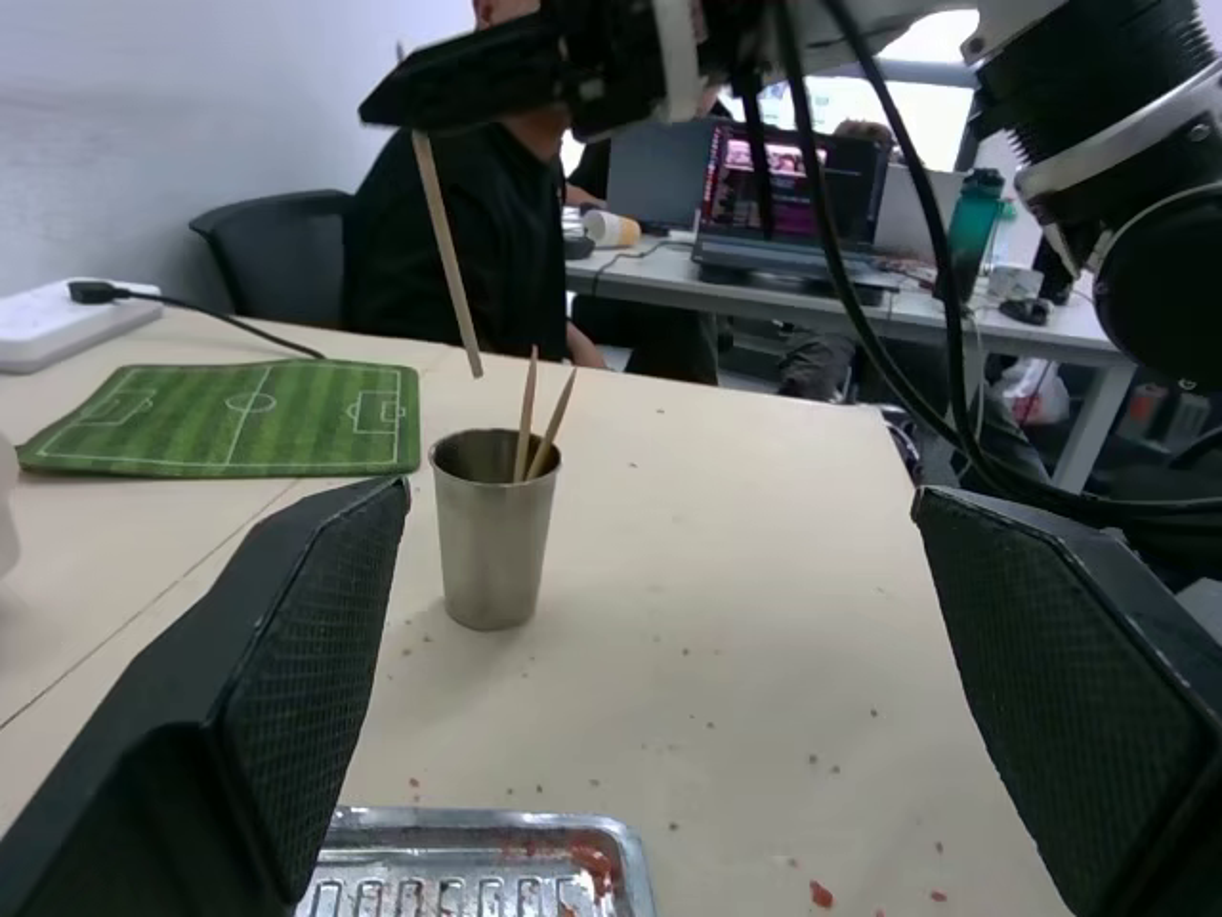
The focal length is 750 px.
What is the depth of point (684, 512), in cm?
49.3
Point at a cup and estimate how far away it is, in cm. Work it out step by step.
Location: (493, 520)
Opposite edges: (495, 430), (495, 629)
Size in pixels = 629 - 430 = 199 px
Real size ≈ 9.9 cm
Distance = focal length · real size / size in pixels = 750 · 9.9 / 199 = 37.3 cm
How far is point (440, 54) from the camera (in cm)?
24.1
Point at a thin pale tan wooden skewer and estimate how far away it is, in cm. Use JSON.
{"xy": [531, 472], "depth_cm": 36.7}
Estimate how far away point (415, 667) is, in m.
0.340
